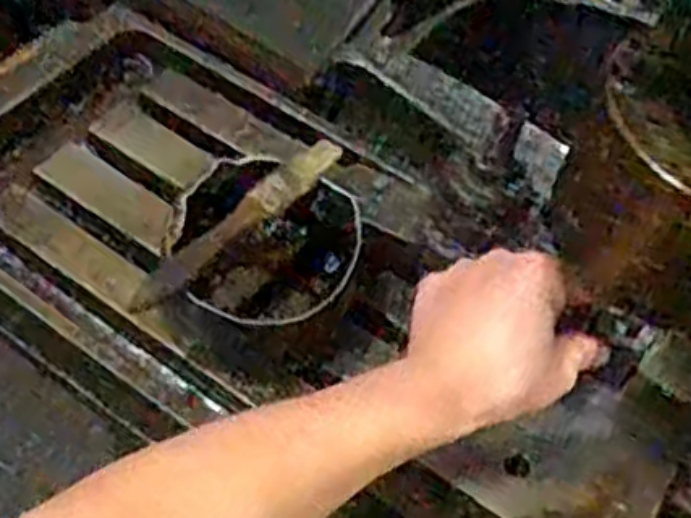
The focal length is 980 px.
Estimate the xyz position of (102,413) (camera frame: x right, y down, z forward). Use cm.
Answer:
(-15.0, 9.5, 59.5)

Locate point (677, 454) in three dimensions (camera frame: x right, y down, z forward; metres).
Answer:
(0.164, 0.097, 0.518)

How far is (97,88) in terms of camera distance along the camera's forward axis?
0.679m

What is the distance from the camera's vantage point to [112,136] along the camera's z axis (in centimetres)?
67.7

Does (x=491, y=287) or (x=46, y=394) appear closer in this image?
(x=491, y=287)

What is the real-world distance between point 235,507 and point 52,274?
303mm

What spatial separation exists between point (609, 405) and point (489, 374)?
0.104 metres

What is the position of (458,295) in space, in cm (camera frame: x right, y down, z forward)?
(5.4, 1.7, 48.7)

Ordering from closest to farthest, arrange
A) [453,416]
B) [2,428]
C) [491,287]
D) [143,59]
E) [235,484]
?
1. [235,484]
2. [453,416]
3. [491,287]
4. [2,428]
5. [143,59]

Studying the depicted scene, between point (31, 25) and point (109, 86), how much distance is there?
77mm

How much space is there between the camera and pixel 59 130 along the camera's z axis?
2.082ft

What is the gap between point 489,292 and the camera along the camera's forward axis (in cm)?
47.9

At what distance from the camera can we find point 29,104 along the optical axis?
63.6 cm

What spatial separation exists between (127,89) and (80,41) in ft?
0.157

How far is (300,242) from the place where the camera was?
1.907 ft

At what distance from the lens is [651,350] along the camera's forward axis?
0.521 m

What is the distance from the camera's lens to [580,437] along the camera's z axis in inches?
20.36

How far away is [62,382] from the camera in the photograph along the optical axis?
0.574 m

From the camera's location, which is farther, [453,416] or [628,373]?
[628,373]

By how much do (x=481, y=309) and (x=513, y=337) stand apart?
0.075ft

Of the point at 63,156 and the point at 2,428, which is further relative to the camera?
the point at 63,156

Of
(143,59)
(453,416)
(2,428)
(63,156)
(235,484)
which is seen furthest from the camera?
(143,59)

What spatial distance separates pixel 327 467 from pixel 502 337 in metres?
0.115
